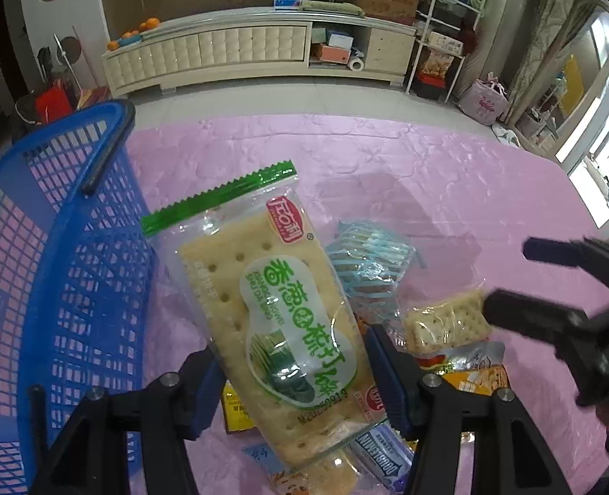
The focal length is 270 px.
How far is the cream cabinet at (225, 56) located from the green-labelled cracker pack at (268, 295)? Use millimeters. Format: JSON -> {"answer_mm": 1387}
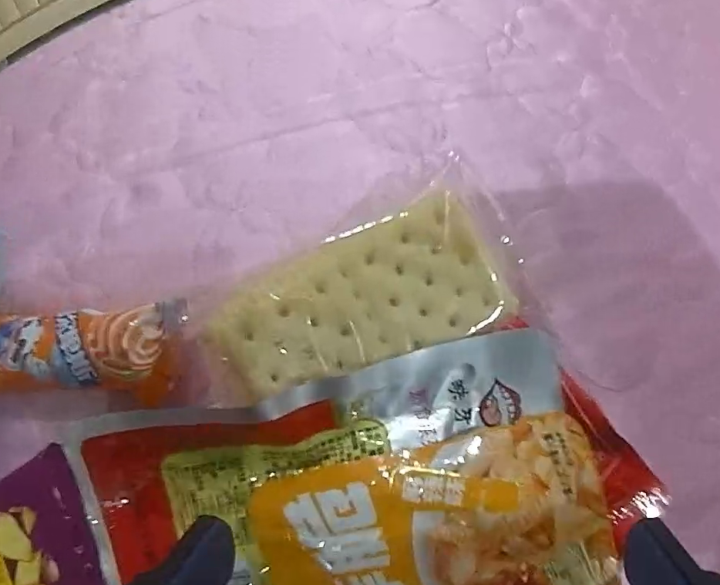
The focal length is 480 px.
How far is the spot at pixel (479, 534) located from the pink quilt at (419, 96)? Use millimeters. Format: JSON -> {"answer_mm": 165}
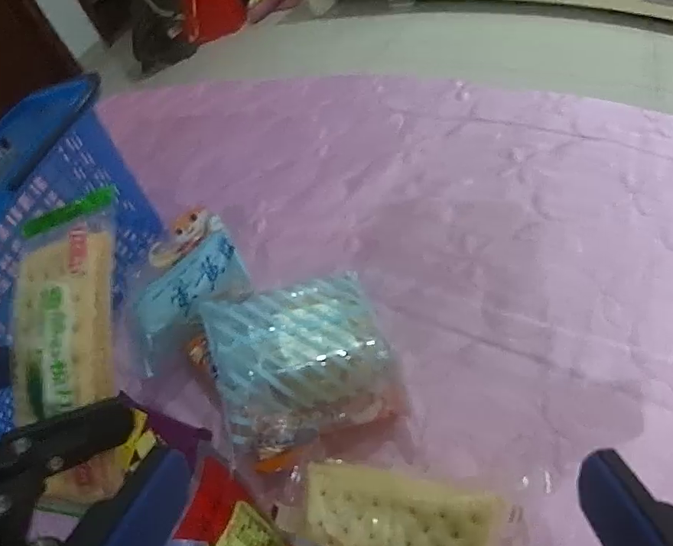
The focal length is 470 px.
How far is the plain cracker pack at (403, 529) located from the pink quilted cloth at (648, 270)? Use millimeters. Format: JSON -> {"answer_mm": 179}
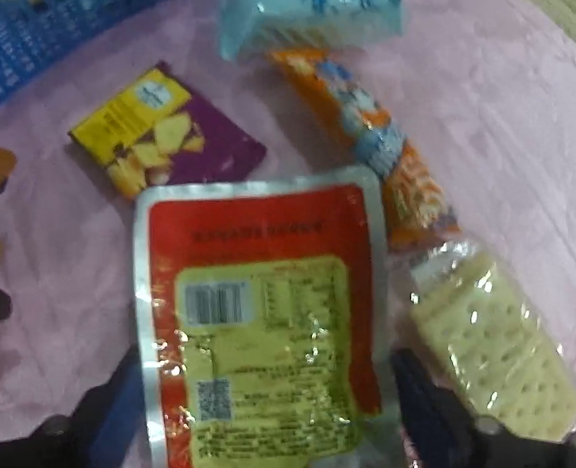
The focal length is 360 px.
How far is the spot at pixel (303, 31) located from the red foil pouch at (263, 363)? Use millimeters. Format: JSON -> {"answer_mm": 118}
